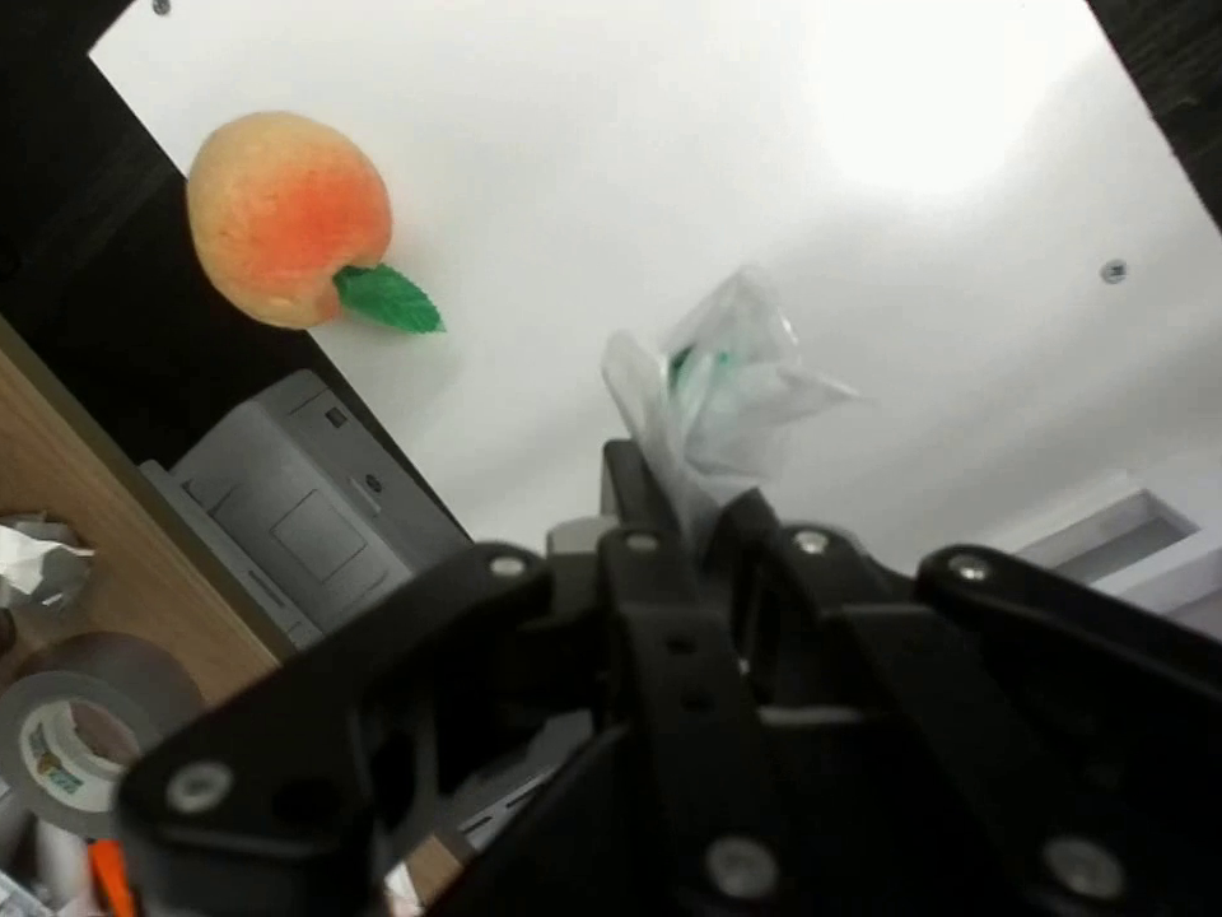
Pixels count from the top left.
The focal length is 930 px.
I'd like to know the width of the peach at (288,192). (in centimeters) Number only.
7.4
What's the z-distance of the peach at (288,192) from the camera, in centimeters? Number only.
36.1
